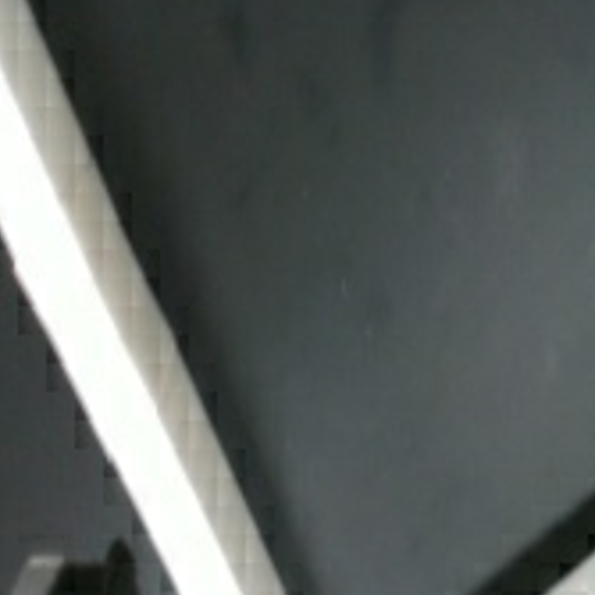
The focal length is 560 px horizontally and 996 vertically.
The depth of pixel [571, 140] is 0.21m.
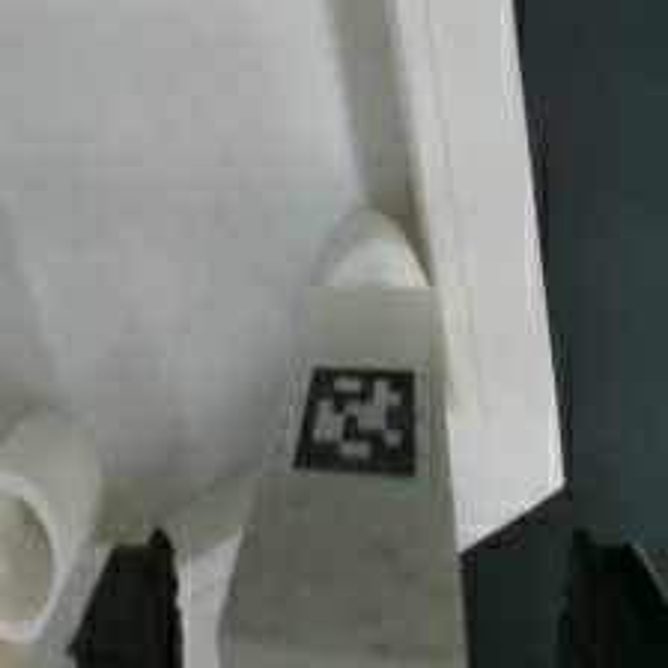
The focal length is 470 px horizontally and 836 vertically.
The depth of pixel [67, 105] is 0.15m.
